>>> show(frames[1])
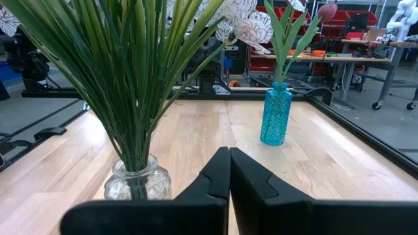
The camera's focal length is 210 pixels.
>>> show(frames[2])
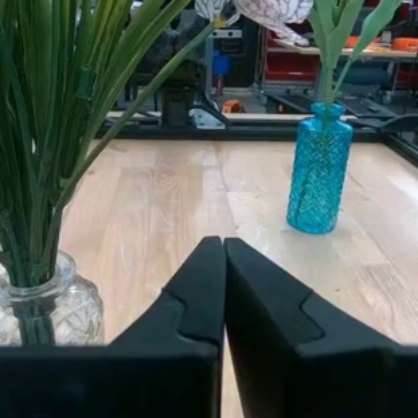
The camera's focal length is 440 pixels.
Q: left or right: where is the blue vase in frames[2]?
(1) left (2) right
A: (2) right
